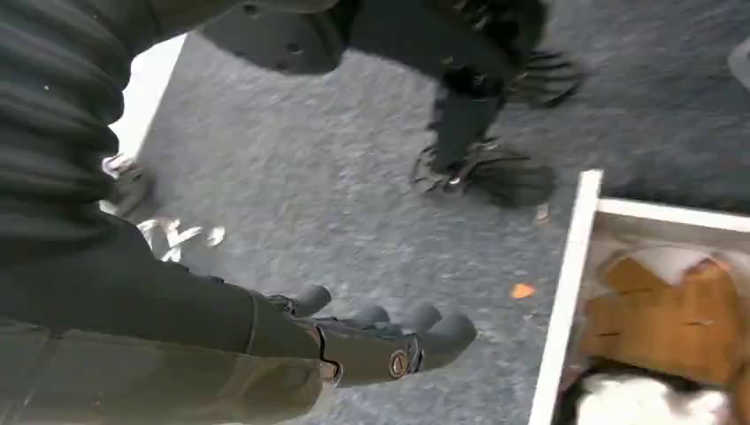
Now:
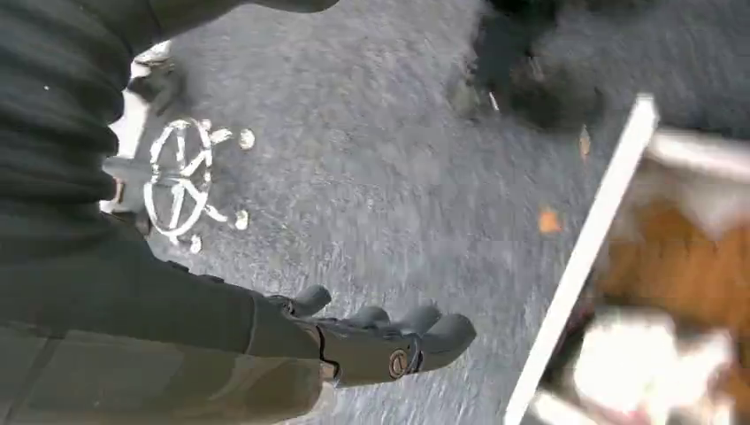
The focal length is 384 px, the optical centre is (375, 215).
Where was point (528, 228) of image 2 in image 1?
[502, 298]
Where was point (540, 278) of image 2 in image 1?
[523, 346]
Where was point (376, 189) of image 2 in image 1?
[349, 272]
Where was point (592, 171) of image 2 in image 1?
[553, 239]
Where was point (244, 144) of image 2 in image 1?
[213, 241]
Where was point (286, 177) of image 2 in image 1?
[257, 270]
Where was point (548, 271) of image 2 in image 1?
[530, 339]
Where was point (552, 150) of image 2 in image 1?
[513, 223]
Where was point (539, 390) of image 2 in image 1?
out of view
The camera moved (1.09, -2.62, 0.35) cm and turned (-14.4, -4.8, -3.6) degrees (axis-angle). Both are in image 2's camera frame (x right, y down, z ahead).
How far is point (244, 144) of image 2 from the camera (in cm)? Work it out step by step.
In image 1: (213, 241)
Lens distortion: small
Without the rotation = (213, 241) rotated by (14.4, 4.8, 3.6) degrees = (249, 135)
Disparity in y = 135 - 144 = -9 px, too small to triangulate
Depth: about 105.4 cm
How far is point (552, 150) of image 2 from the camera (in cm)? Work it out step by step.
In image 1: (513, 223)
Lens distortion: small
Without the rotation = (513, 223) rotated by (14.4, 4.8, 3.6) degrees = (557, 134)
Disparity in y = 134 - 150 = -16 px
Pixels from centre = 134 - 215 = -81 px
Depth = (focal length * move down - pixels from centre * move ahead) / disparity = (384 * (-2.62) - (-81) * 0.35) / (-16) = (-1006.08 - (-28.35)) / (-16) = -977.73 / (-16) = 61.1 cm
